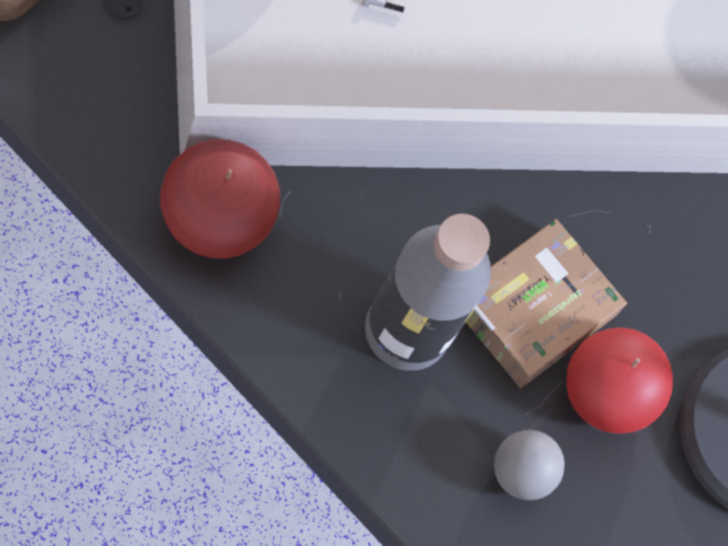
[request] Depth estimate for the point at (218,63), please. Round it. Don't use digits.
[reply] one hundred fifty-eight centimetres
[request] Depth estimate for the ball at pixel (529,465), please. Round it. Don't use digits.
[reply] one hundred forty-eight centimetres
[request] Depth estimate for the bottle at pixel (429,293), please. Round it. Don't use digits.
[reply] one hundred forty-three centimetres
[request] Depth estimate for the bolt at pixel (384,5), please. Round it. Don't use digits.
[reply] one hundred sixty-one centimetres
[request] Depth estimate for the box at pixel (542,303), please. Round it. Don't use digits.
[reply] one hundred fifty-four centimetres
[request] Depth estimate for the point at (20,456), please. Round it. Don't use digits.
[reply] two hundred forty-two centimetres
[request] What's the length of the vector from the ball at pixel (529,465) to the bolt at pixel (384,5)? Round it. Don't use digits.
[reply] thirty-three centimetres
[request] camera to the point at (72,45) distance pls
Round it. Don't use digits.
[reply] one hundred fifty-seven centimetres
